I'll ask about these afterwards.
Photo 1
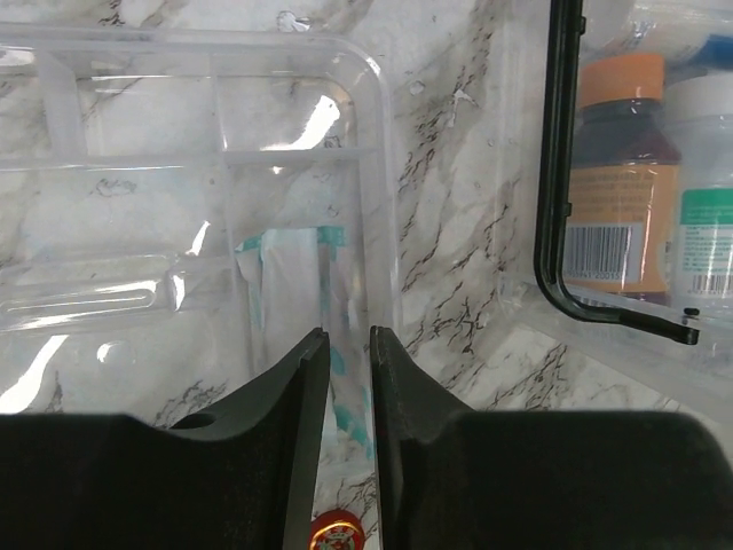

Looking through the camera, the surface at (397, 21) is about 17.2 cm away.
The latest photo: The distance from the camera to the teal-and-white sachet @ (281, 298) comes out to 17.3 cm.
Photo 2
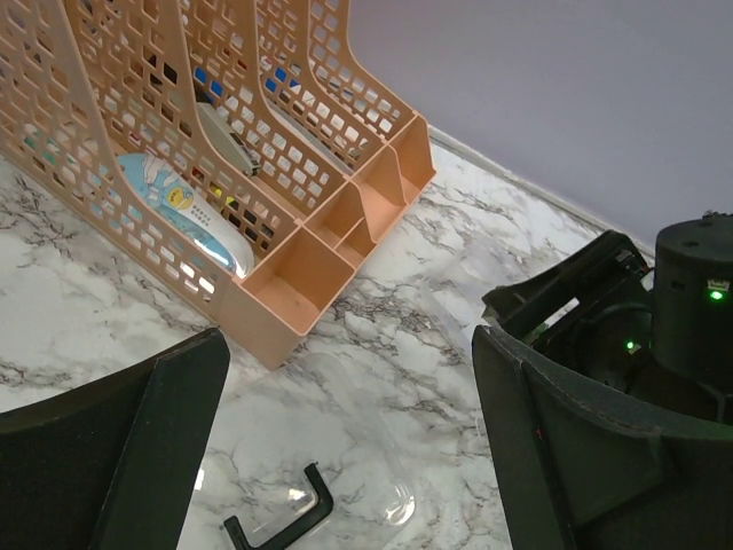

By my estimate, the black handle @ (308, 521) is 33.9 cm from the camera.
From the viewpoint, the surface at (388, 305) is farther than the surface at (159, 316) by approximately 10.8 cm.
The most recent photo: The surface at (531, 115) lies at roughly 65.5 cm from the camera.
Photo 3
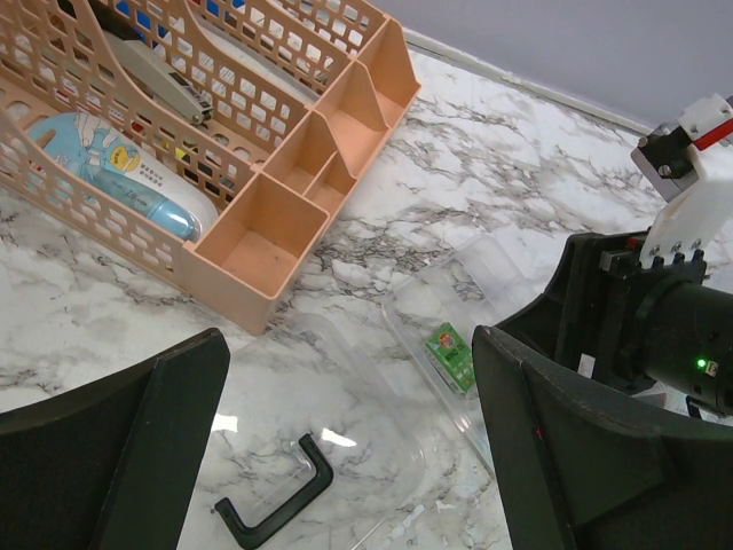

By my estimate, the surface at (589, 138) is 63.0 cm from the camera.
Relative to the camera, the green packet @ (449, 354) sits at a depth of 39.8 cm.
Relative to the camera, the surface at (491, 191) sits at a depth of 52.5 cm.
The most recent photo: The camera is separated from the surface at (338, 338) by 39.5 cm.
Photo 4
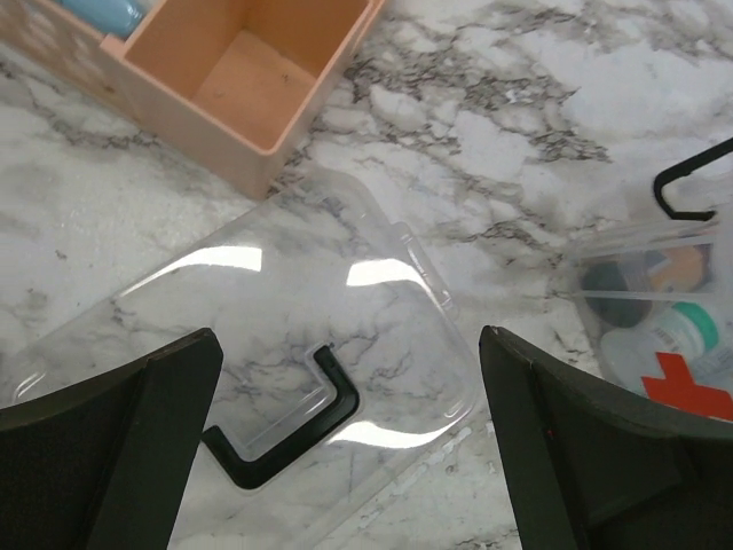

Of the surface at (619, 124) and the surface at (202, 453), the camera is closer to the surface at (202, 453).
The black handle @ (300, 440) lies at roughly 23.6 cm from the camera.
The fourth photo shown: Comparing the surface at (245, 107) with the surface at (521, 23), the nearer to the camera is the surface at (245, 107).
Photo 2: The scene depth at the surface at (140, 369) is 10.3 cm.
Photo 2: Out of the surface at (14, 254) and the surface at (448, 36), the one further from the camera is the surface at (448, 36).
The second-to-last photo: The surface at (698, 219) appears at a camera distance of 22.8 cm.
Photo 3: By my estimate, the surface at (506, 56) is 62.5 cm from the camera.
